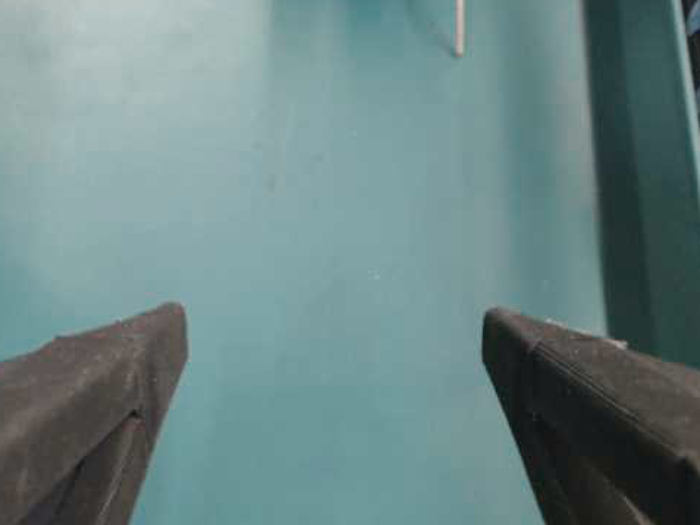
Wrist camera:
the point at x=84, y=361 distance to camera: 5.0 in.
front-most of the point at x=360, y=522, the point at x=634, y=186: The point at x=360, y=522.
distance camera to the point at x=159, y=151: 11.3 in.
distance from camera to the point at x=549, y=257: 11.1 in.
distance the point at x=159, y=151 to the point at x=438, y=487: 5.2 in.
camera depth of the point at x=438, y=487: 9.7 in.
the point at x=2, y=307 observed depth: 10.3 in.
